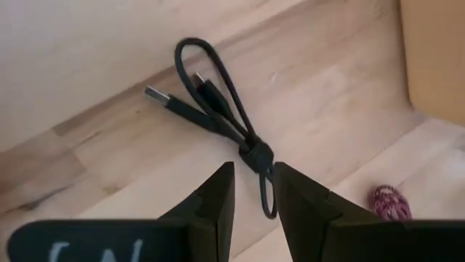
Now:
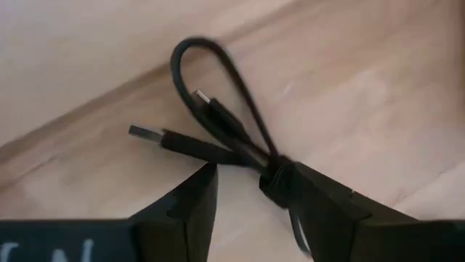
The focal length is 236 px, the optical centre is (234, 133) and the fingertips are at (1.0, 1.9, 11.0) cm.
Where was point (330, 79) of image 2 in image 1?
[301, 72]
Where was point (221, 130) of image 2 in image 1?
[210, 107]
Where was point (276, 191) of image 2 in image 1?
[252, 160]
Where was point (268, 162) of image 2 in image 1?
[246, 137]
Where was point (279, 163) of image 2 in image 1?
[255, 140]
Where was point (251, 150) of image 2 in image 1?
[232, 125]
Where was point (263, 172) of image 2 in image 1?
[242, 144]
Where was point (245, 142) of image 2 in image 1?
[228, 117]
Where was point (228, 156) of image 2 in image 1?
[215, 124]
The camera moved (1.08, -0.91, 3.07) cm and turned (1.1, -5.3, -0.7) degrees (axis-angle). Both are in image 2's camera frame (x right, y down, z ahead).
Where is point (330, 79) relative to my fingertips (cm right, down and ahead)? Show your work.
Same point in image 1: (301, 72)
Lens distortion: small
Corrected for the turn = (301, 72) rotated by (-1.1, 5.3, 0.7) degrees = (326, 76)
Parallax in x = 326 - 330 = -4 px, too small to triangulate
Estimated depth ≈ 11.6 cm
Right of the camera = (x - centre x) · depth / focal length = (330 - 234) · 11.6 / 236 = 4.7 cm
Down from the camera = (y - centre y) · depth / focal length = (79 - 133) · 11.6 / 236 = -2.7 cm
Offset = (right, down, depth) - fingertips = (4.7, -2.7, 11.6) - (1.0, 1.9, 11.0) = (3.7, -4.6, 0.6) cm
Would closing now pinch that exact spot? no
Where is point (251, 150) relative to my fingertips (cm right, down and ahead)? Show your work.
Same point in image 1: (232, 125)
Lens distortion: small
Corrected for the turn = (232, 125) rotated by (-1.1, 5.3, 0.7) degrees = (254, 130)
Parallax in y = 130 - 150 = -20 px
Pixels from centre = 130 - 133 = -3 px
Depth = (focal length · move down - pixels from centre · move ahead) / parallax = (236 · (-0.91) - (-3) · 3.07) / (-20) = (-214.76 - (-9.21)) / (-20) = -205.55 / (-20) = 10.3 cm
Right of the camera = (x - centre x) · depth / focal length = (251 - 234) · 10.3 / 236 = 0.7 cm
Down from the camera = (y - centre y) · depth / focal length = (150 - 133) · 10.3 / 236 = 0.7 cm
Offset = (right, down, depth) - fingertips = (0.7, 0.7, 10.3) - (1.0, 1.9, 11.0) = (-0.3, -1.2, -0.7) cm
Would closing now pinch that exact spot? maybe
